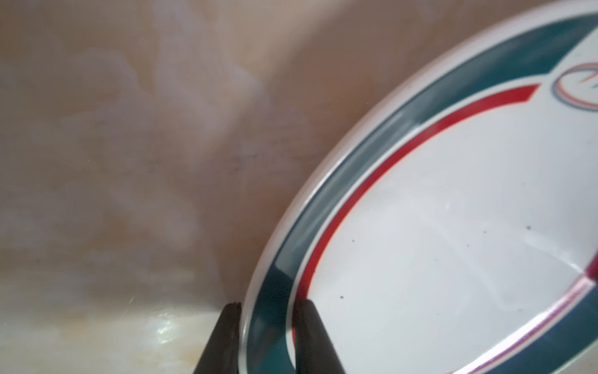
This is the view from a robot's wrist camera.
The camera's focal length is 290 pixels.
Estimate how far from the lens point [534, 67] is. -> 8.2 centimetres
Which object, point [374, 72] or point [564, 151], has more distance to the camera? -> point [564, 151]
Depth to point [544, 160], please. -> 10.9 centimetres
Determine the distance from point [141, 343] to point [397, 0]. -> 12.5 centimetres
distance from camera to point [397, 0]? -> 7.1 centimetres
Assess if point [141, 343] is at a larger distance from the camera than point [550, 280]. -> no
